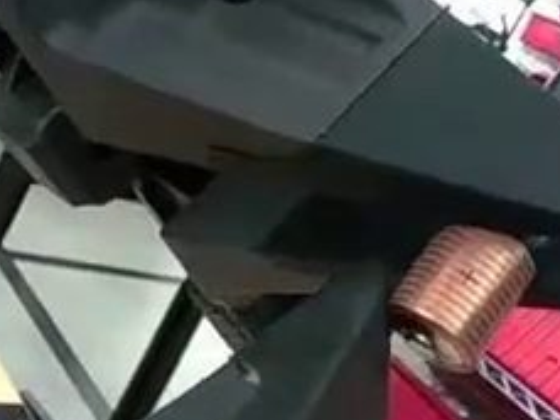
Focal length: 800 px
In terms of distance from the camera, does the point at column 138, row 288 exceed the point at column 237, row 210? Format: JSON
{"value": true}
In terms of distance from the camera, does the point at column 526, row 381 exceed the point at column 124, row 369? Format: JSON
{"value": false}
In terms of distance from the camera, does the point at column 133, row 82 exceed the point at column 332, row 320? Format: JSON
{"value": true}
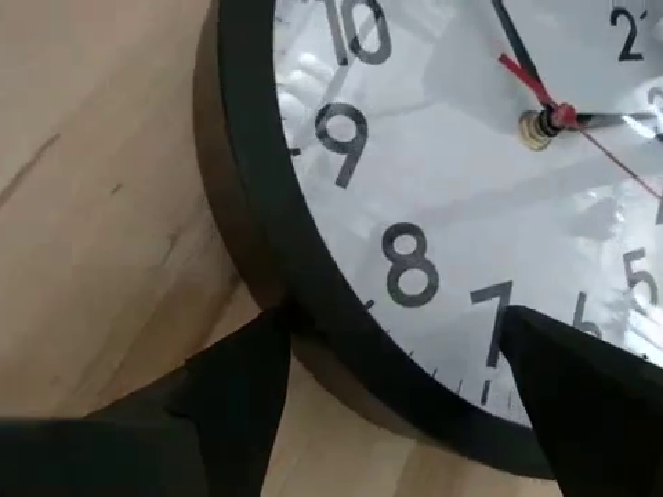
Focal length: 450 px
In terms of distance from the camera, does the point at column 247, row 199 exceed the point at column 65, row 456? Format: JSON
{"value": true}
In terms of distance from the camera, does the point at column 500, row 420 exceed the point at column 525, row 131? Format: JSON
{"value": false}
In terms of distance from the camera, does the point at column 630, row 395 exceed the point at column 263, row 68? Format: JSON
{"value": false}
